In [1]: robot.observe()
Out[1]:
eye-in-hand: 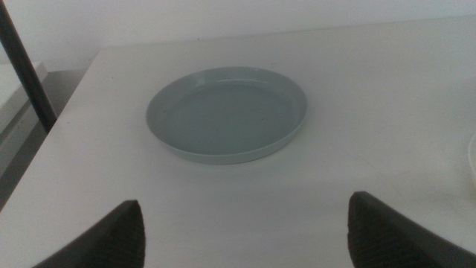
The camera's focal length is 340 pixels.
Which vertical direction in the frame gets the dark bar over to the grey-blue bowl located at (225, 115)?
Down
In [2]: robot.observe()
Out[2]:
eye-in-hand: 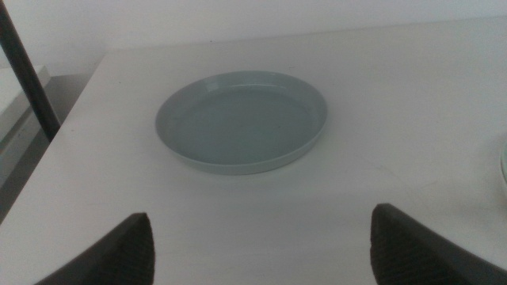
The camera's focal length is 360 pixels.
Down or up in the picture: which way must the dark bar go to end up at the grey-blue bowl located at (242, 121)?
Down
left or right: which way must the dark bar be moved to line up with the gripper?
Right
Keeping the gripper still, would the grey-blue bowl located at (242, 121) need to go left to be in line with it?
Nope
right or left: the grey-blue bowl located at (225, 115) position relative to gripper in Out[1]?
Left
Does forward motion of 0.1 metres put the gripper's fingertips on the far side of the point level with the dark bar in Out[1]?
Nope
